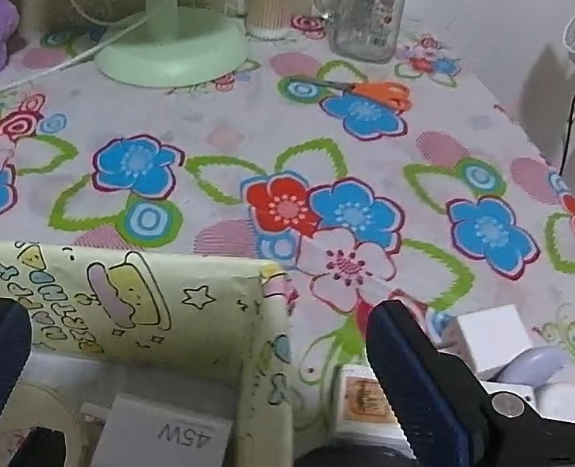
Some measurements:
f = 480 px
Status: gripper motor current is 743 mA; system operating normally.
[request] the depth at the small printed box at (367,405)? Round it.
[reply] Roughly 23 cm
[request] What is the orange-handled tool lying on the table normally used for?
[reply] Cutting paper or similar materials
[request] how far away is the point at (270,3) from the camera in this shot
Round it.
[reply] Roughly 50 cm
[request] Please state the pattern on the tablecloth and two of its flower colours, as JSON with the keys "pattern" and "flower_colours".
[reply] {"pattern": "floral", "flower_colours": ["blue", "red"]}
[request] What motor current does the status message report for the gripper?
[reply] The reported gripper motor current is 743 mA.
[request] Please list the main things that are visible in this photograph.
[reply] Tablecloth, yellow box, scissors, white cube, green round base, glass jar, black gripper parts
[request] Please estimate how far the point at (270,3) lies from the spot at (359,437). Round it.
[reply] Roughly 46 cm
